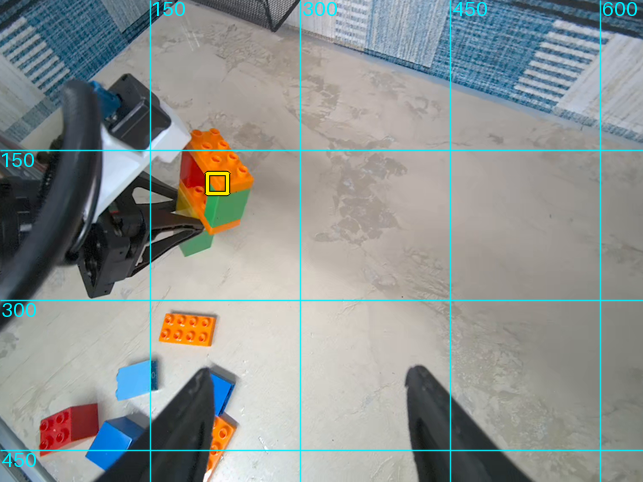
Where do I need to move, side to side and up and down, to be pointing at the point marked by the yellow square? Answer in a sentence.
The planar move that aligns the end effector with the point marked by the yellow square is 80 mm to the left and 9 mm up.
